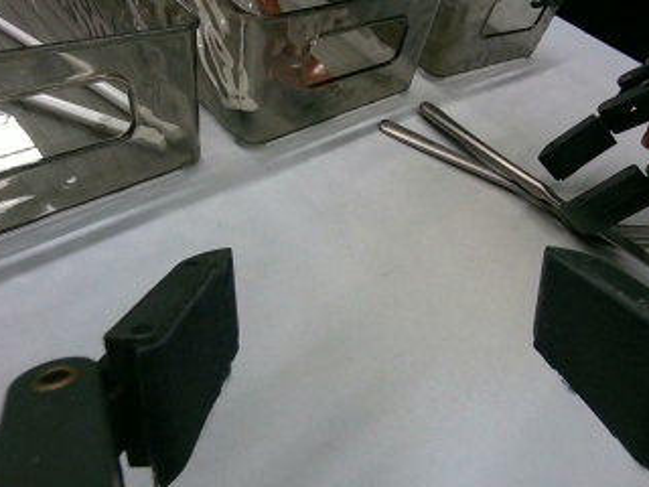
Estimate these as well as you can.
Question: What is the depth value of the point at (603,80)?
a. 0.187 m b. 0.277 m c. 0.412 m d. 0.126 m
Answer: c. 0.412 m

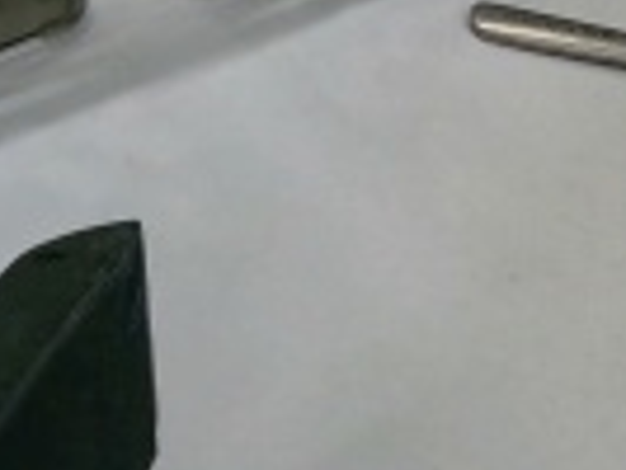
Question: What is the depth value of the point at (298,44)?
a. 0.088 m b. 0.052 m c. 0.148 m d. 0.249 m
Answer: d. 0.249 m

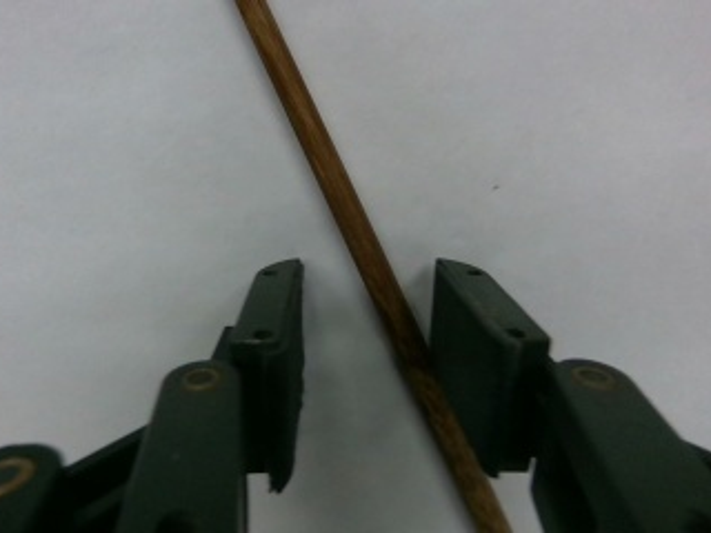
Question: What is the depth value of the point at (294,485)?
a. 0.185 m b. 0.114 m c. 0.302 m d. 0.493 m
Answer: b. 0.114 m

